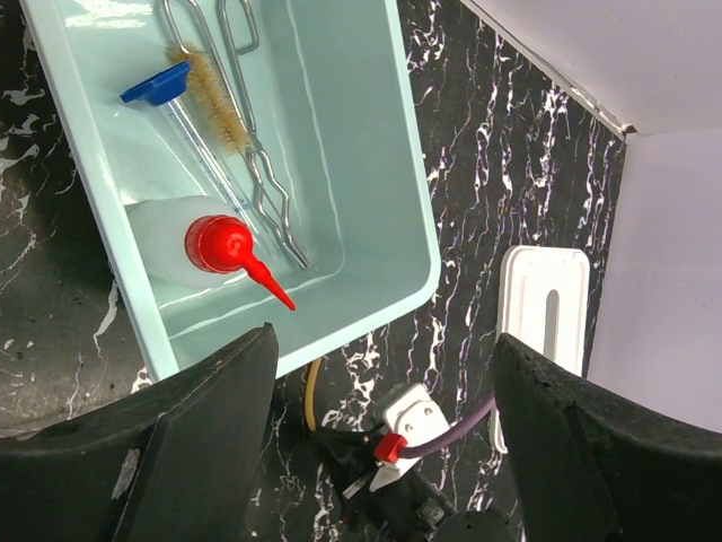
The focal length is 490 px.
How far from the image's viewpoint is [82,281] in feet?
1.18

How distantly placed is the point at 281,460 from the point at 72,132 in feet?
1.14

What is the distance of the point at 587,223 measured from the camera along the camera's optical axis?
78.5cm

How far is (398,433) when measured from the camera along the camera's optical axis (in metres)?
0.33

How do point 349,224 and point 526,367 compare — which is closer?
point 526,367

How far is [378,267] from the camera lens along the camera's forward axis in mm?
404

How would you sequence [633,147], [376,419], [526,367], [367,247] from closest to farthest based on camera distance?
[526,367]
[376,419]
[367,247]
[633,147]

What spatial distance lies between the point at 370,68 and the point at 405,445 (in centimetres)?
26.7

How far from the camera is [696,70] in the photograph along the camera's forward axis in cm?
65.2

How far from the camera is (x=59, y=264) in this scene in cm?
34.9

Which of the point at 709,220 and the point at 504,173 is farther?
the point at 709,220

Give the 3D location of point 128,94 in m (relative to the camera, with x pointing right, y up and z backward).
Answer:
(-0.156, 0.119, -0.336)

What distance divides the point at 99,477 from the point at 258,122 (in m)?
0.40

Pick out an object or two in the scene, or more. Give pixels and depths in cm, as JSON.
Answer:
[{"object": "teal bin", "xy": [426, 226], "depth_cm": 36.0}]

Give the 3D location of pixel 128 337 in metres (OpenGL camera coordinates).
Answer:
(-0.177, -0.050, -0.381)

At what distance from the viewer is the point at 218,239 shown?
0.879 feet

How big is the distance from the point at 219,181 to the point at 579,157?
589mm

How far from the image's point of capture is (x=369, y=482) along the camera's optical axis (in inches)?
14.44
